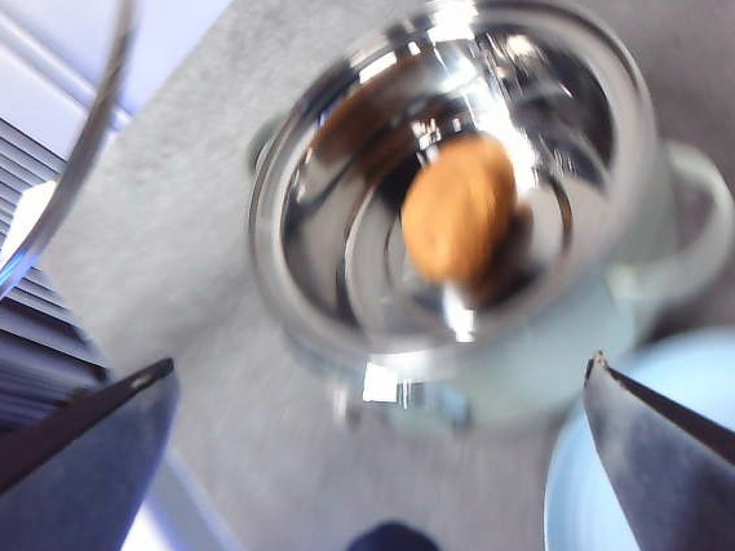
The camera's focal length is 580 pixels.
The image puts the surface at (464,271) at a depth of 34.7 centimeters.
The image puts the tan potato at (459,205) at a depth of 34.2 centimeters.
The image puts the surface at (361,178) at a depth of 41.0 centimeters.
By my estimate, the surface at (495,312) is 27.4 centimeters from the camera.
The distance between the camera and the surface at (553,16) comes out to 31.7 centimeters.
The scene depth at the surface at (694,65) is 41.9 centimeters.
